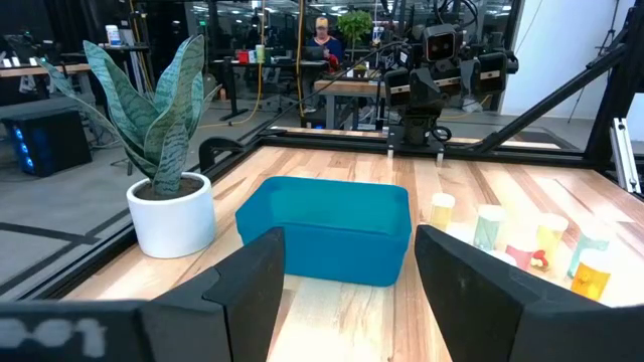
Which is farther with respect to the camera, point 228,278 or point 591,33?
point 591,33

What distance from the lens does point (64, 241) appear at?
202.0 centimetres

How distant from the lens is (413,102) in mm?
571

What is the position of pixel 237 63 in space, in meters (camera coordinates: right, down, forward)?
(-1.297, -1.805, 4.871)

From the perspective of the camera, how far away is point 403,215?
395 mm

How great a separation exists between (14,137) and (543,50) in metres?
5.259

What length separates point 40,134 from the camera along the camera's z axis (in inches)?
115.72

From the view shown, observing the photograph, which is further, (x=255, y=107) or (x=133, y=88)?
(x=255, y=107)

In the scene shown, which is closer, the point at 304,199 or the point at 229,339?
the point at 229,339

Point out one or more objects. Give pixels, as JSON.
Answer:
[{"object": "basket", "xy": [327, 226]}]

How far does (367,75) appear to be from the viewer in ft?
7.746

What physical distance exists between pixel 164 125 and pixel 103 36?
4.640 m

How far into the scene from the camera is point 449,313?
8.4 centimetres

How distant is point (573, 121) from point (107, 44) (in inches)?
217.66

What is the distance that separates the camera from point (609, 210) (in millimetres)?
508

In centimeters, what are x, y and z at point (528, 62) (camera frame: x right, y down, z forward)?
(224.8, -133.5, 354.7)

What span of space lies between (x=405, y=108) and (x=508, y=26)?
3767 millimetres

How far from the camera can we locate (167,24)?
14.885 ft
